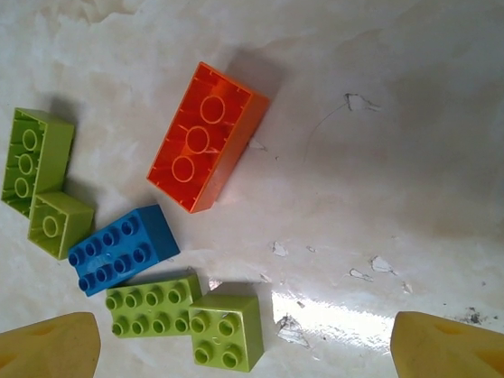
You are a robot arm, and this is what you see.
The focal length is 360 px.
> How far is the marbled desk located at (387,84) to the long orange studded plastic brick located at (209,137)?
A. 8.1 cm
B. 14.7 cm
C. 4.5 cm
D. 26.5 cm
A
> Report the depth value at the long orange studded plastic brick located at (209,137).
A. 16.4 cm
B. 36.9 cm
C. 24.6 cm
A
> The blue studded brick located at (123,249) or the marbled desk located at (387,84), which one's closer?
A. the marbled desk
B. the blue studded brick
A
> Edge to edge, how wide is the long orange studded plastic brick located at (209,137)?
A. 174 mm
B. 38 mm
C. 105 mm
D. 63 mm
B
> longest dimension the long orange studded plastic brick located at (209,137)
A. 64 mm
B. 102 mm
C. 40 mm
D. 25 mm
A
